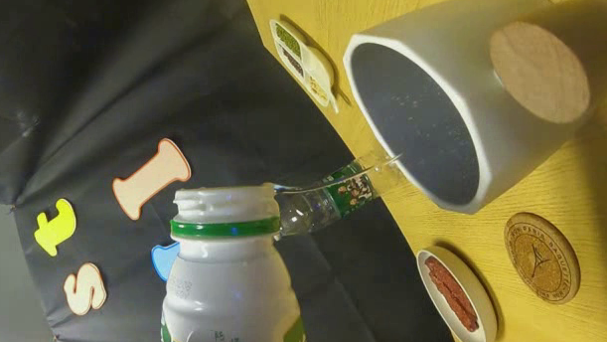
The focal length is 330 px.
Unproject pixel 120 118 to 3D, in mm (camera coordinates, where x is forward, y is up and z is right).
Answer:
(912, 213, -563)

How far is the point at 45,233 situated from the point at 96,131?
0.520 metres

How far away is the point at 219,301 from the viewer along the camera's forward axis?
87mm

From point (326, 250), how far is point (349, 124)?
14.26 inches

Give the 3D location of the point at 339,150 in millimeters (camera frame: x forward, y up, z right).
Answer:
(820, 60, 91)

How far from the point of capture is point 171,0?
30.20 inches

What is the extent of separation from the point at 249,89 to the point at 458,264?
2.537 ft

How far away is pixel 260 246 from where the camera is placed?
0.099 m

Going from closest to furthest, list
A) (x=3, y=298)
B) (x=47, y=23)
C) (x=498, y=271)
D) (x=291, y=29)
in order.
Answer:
(x=498, y=271) → (x=291, y=29) → (x=47, y=23) → (x=3, y=298)

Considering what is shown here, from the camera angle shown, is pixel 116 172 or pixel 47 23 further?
pixel 116 172

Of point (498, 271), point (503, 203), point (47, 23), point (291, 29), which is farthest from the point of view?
point (47, 23)

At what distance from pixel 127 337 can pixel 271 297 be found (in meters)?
1.018

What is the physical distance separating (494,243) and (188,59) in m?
0.944

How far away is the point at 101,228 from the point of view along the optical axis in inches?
35.19

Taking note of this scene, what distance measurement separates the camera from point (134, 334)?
2.541ft

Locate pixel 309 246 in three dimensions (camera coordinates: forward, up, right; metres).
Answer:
(0.753, -0.201, 0.017)

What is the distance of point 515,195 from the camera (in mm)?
189

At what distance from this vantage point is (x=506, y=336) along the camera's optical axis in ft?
0.944

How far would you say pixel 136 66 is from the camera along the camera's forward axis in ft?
2.874

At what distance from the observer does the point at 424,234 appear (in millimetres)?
469

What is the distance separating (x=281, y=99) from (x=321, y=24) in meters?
0.568

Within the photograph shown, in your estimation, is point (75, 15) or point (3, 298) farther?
point (3, 298)

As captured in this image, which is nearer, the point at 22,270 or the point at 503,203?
the point at 503,203
